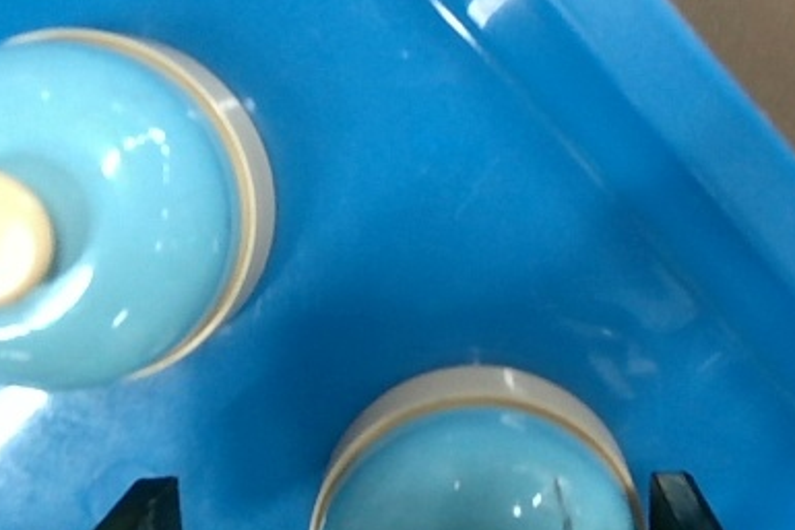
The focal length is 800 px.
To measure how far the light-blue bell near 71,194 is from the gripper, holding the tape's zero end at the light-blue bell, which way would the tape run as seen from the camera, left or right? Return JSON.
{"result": "right"}
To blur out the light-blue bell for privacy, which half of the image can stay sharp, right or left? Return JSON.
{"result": "right"}
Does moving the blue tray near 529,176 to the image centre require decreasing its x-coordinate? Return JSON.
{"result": "yes"}
